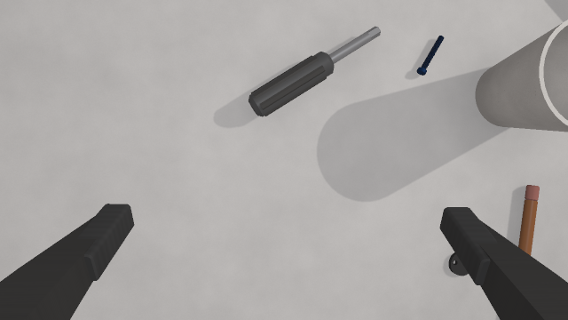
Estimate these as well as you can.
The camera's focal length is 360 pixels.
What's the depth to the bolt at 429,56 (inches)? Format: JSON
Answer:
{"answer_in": 11.8}
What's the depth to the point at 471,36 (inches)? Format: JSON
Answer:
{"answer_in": 12.2}
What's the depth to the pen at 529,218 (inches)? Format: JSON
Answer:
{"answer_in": 12.0}
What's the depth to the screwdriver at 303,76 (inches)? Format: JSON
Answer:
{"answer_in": 10.8}
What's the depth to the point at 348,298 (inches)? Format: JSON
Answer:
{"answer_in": 11.8}
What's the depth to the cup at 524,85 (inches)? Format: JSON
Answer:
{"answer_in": 9.6}
